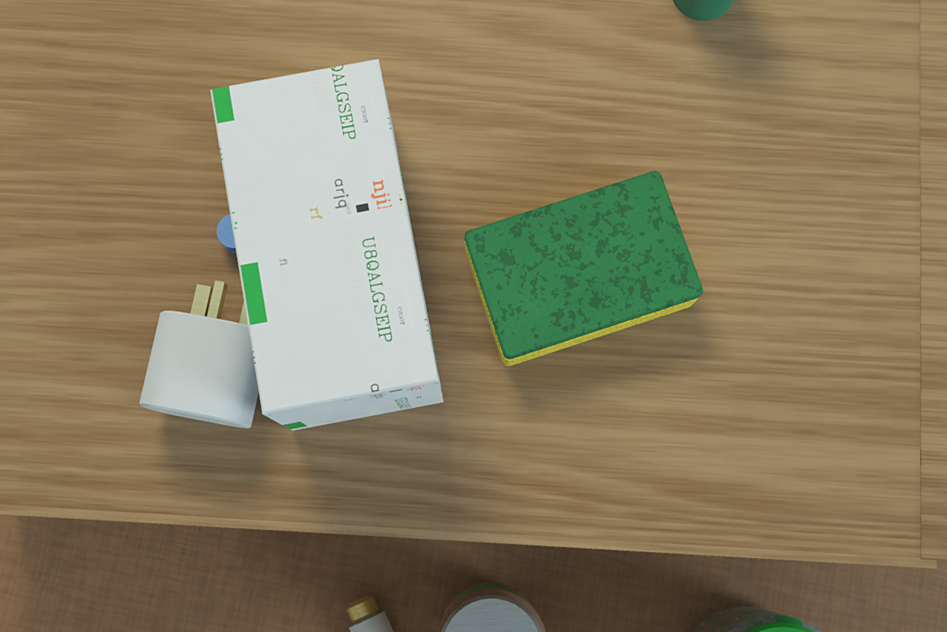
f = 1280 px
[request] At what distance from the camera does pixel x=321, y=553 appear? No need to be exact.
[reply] 34 in.
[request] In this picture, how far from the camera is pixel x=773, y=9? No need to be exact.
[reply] 24 in.
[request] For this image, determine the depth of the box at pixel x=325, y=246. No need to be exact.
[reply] 20 in.
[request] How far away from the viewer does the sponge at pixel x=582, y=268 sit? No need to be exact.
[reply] 22 in.
